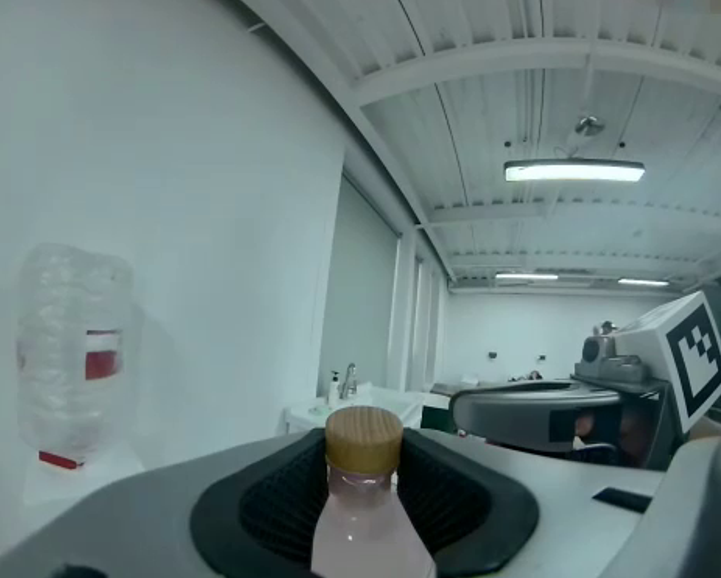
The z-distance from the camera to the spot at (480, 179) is 2.2 meters.
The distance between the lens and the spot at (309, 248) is 1.3 meters.
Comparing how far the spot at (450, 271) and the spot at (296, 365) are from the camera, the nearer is the spot at (296, 365).
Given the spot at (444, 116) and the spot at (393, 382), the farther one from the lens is the spot at (393, 382).
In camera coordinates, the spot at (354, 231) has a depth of 2.0 meters.
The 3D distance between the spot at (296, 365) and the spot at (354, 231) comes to 1.3 meters.
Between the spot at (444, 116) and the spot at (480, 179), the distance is 0.9 meters.
